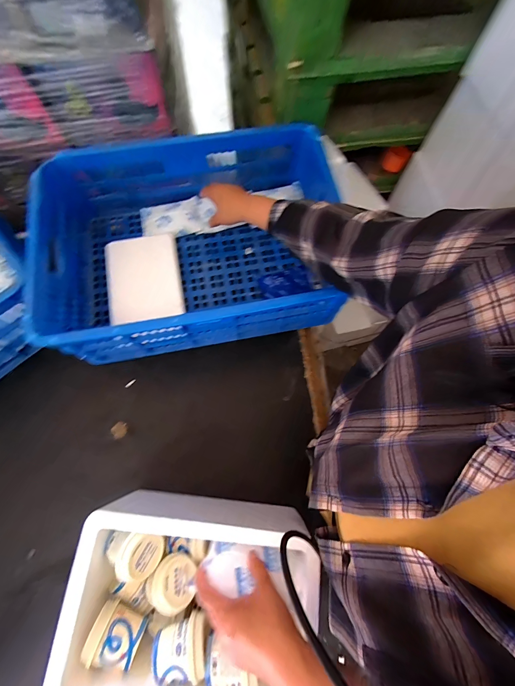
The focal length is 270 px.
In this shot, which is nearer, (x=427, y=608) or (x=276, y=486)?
(x=427, y=608)

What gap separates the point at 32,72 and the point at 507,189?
3.202 feet

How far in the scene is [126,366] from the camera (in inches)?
24.59

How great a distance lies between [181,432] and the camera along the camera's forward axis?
0.590 meters

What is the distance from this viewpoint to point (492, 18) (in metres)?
0.474

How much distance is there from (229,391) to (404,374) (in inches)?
17.47

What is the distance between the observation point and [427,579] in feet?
0.673

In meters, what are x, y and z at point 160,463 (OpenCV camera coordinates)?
(-0.197, 0.247, 0.562)

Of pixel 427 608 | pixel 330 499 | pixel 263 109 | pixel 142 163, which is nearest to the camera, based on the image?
pixel 427 608

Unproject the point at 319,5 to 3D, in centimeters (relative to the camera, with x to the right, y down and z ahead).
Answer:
(10.3, -56.3, 45.8)

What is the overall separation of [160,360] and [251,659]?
1.654 feet

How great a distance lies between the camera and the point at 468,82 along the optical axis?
572 millimetres

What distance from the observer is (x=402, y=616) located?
21.0 cm

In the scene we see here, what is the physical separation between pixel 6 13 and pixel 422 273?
2.707 feet

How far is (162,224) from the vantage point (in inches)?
27.14

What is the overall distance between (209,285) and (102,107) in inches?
18.30

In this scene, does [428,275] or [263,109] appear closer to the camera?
[428,275]

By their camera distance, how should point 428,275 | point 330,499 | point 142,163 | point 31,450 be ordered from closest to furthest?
point 428,275, point 330,499, point 31,450, point 142,163

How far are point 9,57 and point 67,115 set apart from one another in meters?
0.111

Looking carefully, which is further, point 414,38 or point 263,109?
point 263,109

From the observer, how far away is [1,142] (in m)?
0.655

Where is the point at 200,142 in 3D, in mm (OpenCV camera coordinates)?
(-123, -437, 599)

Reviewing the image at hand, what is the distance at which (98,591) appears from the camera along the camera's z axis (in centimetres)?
42.4
